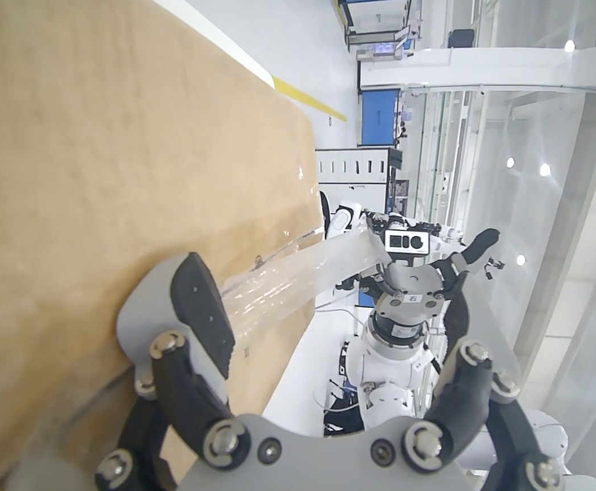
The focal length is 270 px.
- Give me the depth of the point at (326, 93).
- 3.5 meters
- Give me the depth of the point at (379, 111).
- 6.1 meters
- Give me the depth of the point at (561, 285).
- 5.0 meters
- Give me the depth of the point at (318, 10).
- 3.0 meters
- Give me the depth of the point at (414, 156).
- 6.9 meters
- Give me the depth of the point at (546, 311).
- 5.5 meters
